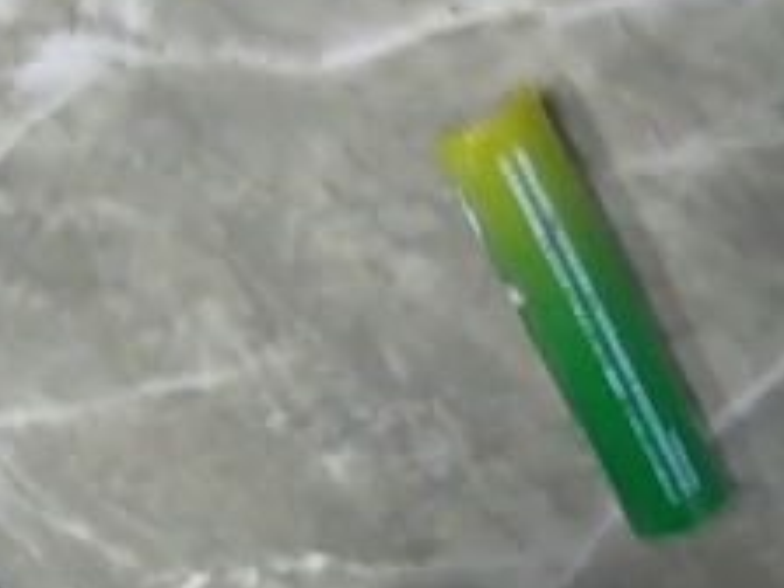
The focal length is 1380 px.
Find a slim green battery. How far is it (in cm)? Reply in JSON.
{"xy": [540, 222], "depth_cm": 12.3}
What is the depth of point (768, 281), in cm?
12.7
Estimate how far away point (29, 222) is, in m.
0.141
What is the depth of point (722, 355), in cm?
13.2
